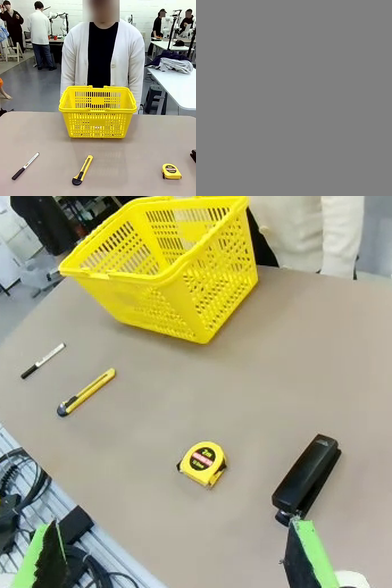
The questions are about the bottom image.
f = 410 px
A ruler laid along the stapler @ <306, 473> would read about 12.0 cm.
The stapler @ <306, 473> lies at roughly 46.4 cm from the camera.
